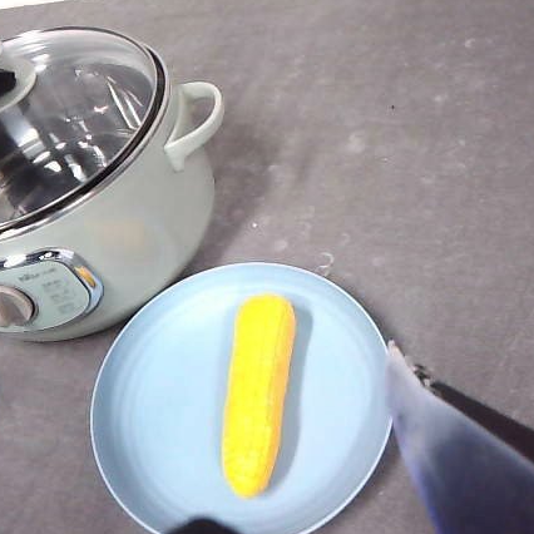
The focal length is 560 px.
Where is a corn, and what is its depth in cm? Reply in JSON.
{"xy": [266, 319], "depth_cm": 37.2}
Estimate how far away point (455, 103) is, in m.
0.50
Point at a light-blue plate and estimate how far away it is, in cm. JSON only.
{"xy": [161, 385], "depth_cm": 40.6}
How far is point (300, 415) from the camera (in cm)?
36.2
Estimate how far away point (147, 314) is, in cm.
42.5
